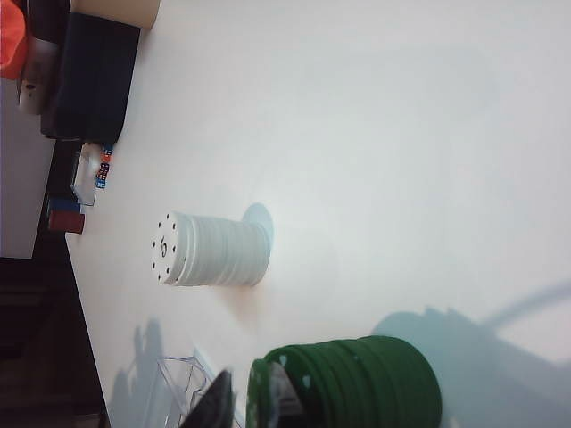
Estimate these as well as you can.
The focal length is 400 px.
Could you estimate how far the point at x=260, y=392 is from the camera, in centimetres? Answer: 12.5 centimeters
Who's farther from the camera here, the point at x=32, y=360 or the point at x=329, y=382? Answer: the point at x=32, y=360
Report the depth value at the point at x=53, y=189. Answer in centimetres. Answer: 213.5 centimeters
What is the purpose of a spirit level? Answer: A spirit level is used to check whether a surface is perfectly horizontal or vertical.
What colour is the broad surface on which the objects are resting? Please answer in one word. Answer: White
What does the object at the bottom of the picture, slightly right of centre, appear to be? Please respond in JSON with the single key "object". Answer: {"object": "green ridged cylinder"}
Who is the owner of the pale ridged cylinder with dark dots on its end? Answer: The photo does not show who owns the cylinder, so this cannot be determined.
